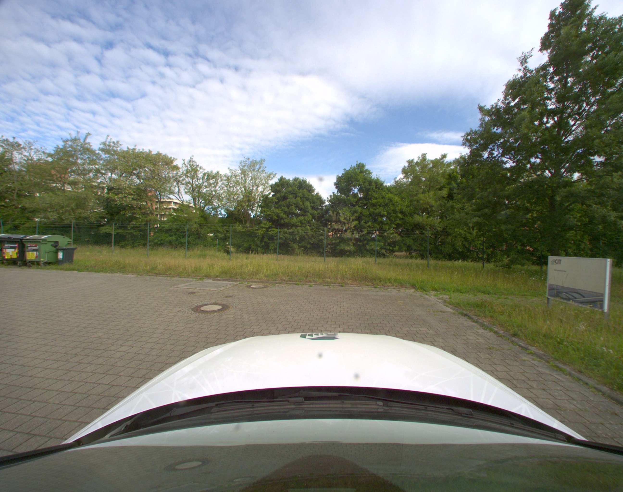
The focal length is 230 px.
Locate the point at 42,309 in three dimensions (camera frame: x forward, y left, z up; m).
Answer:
(4.80, 5.62, -1.32)

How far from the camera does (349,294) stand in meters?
7.09

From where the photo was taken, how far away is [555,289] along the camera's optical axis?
17.7ft

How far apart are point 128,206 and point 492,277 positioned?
3912 cm

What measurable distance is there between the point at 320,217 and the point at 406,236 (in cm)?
1119

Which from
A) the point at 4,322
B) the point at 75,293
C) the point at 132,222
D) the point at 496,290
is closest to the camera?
the point at 4,322

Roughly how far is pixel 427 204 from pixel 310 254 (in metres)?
13.6

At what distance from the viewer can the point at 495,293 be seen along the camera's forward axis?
7.75 meters

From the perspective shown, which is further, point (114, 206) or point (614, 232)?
point (114, 206)

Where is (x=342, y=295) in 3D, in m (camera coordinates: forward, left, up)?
(6.89, -0.78, -1.47)

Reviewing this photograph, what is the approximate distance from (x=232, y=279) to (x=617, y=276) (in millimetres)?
16202

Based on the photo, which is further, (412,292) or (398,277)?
(398,277)

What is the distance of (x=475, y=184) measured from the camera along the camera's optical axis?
11.4m

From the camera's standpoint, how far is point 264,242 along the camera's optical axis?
27221 millimetres

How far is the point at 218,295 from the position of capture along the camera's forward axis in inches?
253

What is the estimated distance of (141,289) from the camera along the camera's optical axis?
22.3ft

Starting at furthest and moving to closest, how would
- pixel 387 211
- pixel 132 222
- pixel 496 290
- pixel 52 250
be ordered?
pixel 132 222
pixel 387 211
pixel 52 250
pixel 496 290

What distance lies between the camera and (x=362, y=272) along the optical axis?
30.3ft

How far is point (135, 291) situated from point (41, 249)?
7.90 m

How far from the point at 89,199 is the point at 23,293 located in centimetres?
2805

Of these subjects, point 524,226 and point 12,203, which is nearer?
point 524,226

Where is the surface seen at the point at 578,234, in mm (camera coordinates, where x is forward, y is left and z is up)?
(11512, -12976, 506)

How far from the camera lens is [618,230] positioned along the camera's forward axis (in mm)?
9415
